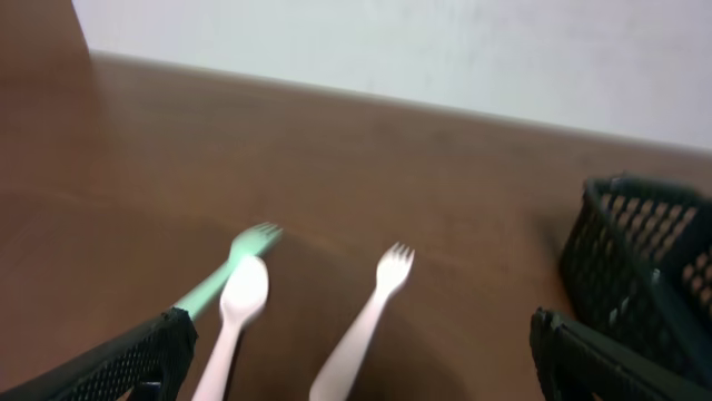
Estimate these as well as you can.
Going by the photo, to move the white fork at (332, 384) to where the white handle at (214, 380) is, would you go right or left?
left
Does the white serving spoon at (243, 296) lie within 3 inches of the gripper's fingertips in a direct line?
nope
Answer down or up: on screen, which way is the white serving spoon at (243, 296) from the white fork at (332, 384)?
up
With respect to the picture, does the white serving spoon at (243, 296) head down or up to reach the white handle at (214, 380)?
down
